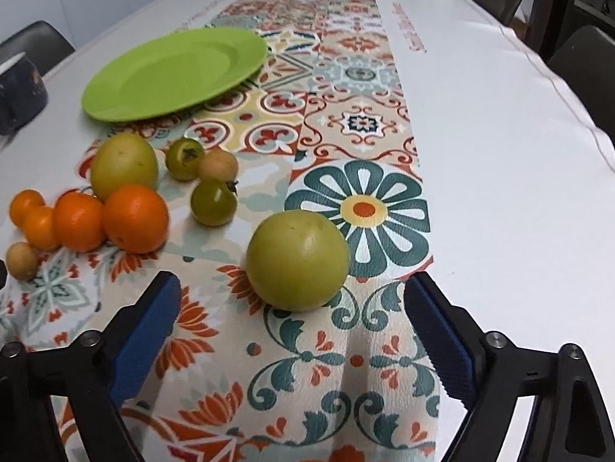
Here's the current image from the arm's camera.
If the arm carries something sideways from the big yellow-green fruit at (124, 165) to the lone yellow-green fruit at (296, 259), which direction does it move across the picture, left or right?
right
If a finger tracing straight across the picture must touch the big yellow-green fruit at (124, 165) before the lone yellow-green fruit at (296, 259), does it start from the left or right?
left
